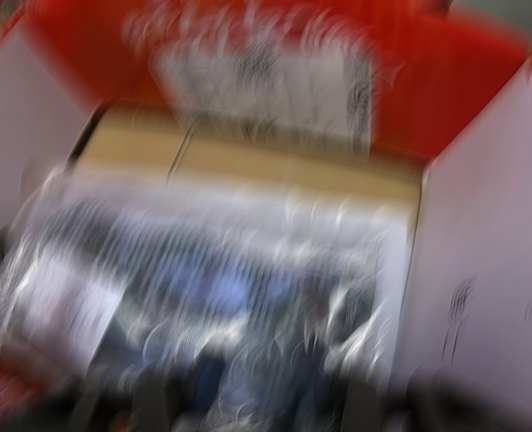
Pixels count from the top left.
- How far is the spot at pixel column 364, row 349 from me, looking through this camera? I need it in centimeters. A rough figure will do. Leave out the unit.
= 16
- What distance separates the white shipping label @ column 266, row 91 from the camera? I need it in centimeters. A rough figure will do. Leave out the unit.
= 20
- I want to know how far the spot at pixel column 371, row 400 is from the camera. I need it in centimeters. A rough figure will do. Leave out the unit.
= 7
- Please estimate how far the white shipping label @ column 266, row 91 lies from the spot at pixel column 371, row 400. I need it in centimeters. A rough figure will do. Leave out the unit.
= 18
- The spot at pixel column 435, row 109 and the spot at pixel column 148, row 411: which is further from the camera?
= spot at pixel column 435, row 109
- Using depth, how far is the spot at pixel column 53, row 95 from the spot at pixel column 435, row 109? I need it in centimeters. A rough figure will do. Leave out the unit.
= 26
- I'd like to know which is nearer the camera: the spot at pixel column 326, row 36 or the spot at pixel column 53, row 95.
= spot at pixel column 326, row 36
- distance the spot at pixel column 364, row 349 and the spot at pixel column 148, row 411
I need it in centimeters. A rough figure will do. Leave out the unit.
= 12
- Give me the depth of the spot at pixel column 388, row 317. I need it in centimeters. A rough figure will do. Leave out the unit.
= 17
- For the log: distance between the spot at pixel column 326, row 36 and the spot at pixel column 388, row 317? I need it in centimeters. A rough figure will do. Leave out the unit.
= 14
